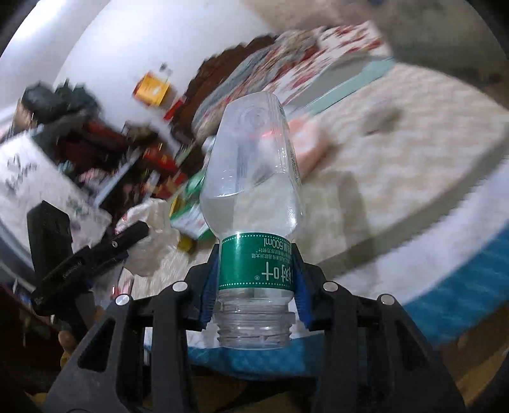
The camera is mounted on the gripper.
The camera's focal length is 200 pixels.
- distance from camera to the green label seen at (253, 258): 3.8 inches
- estimated width of the green label seen at (253, 258): 1.5 inches
